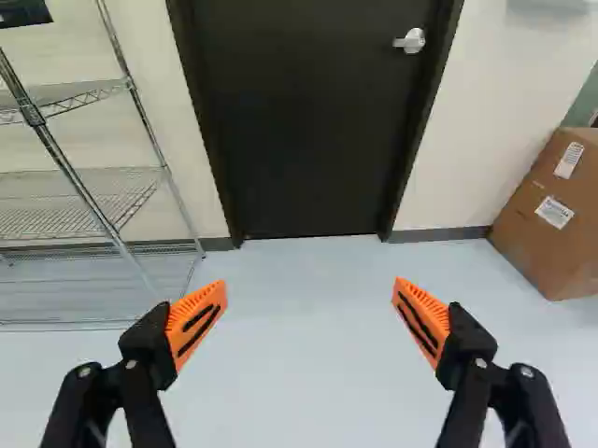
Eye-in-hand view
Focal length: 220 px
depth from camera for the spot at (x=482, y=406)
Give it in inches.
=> 3.4 in.
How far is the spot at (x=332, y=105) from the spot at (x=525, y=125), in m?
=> 0.908 m.
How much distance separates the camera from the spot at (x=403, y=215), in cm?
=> 130.1 cm.
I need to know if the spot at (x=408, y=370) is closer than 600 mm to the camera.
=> No.
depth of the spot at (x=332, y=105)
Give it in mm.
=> 961 mm.
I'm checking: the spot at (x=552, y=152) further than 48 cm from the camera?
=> Yes.
